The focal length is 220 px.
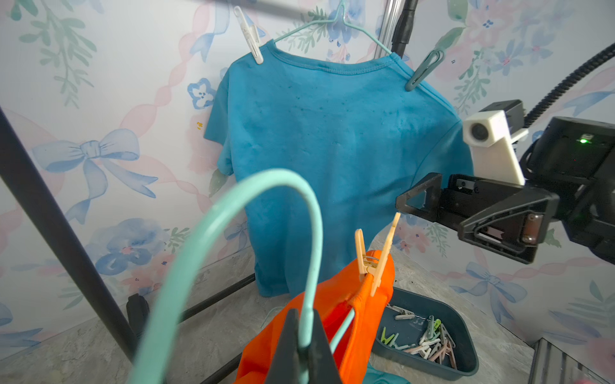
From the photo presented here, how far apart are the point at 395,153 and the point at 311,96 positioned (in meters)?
0.17

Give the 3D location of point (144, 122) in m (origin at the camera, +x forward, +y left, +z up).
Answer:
(0.427, 0.315, 0.137)

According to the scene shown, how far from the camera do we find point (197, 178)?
0.55m

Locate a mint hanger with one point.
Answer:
(265,186)

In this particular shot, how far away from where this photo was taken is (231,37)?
457mm

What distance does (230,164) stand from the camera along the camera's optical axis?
0.47 metres

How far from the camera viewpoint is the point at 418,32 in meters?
0.65

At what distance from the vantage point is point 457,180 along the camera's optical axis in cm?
29.2

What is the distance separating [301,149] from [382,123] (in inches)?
5.98

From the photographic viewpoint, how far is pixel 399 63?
30.9 centimetres

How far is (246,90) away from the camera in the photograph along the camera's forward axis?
0.40 metres

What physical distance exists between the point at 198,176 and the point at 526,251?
597 millimetres

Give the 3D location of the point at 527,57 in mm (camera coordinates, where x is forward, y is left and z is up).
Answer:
(497, -520, 299)

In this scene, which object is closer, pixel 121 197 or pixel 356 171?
pixel 356 171

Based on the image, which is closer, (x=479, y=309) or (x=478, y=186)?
(x=478, y=186)

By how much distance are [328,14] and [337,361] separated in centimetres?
70.6

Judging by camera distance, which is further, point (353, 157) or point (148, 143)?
point (148, 143)

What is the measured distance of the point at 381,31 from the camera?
2.302ft
